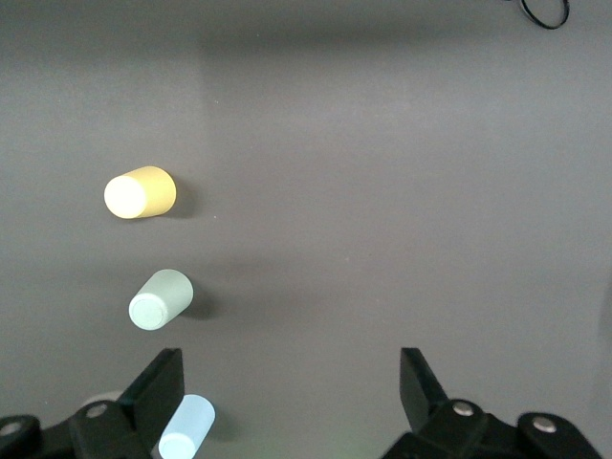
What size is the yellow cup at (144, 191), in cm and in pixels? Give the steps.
Actual size ≈ 10.1 cm
Edge pixels: (104, 200), (174, 186)
Apparent size = √((174 - 104)² + (200 - 186)²) = 71 px
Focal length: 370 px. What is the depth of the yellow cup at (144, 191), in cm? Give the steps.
Depth = focal length · actual size / apparent size = 370 · 10.1 / 71 = 52.6 cm
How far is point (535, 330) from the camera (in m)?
0.616
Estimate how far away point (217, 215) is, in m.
0.576
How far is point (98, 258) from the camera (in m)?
0.590
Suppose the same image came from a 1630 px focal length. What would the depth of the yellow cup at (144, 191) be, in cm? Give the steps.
Depth = focal length · actual size / apparent size = 1630 · 10.1 / 71 = 231.9 cm
